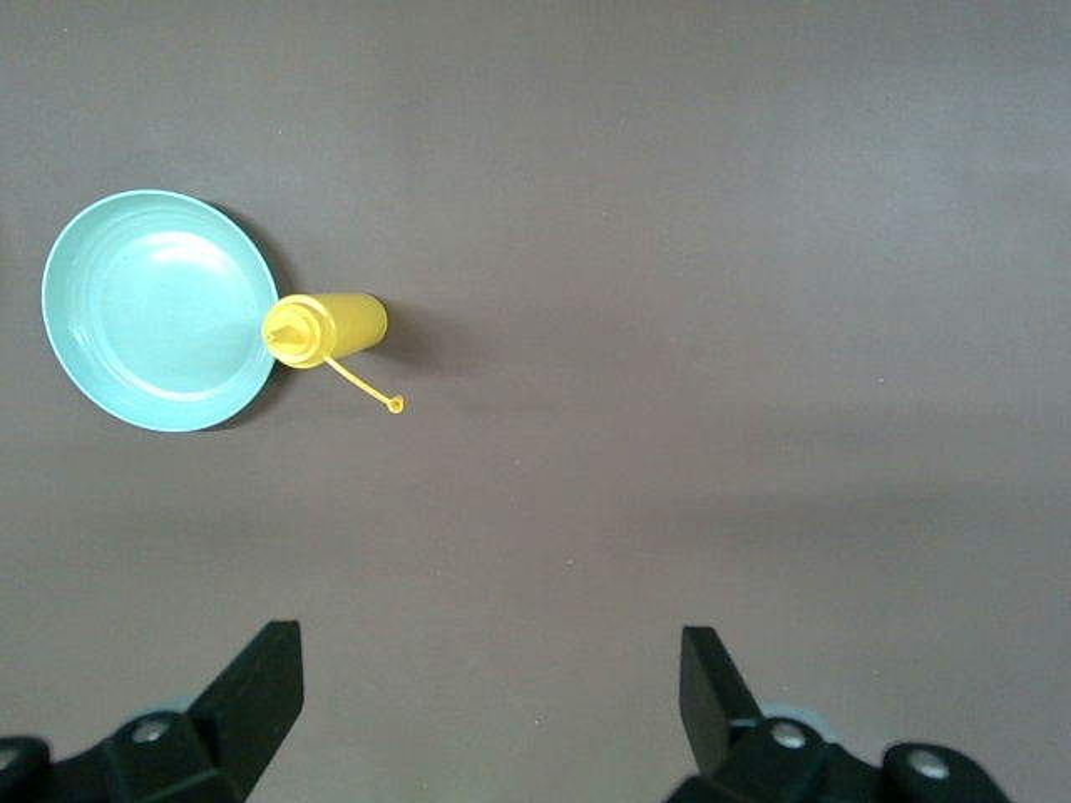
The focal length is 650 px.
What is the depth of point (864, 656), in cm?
60.6
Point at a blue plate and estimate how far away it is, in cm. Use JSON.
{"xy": [158, 291], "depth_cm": 54.5}
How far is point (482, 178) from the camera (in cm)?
52.9
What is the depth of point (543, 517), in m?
0.585
